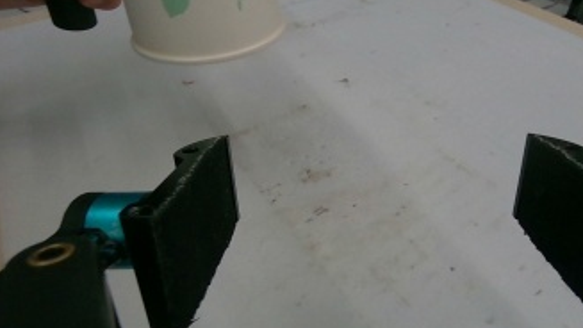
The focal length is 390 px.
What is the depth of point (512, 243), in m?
0.22
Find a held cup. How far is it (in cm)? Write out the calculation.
Location: (198, 11)
Opposite edges: (127, 14), (280, 14)
Size in pixels = 280 - 127 = 153 px
Actual size ≈ 6.4 cm
Depth = focal length * actual size / size in pixels = 390 * 6.4 / 153 = 16.3 cm
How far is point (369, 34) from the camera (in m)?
0.40
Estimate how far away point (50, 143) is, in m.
0.28
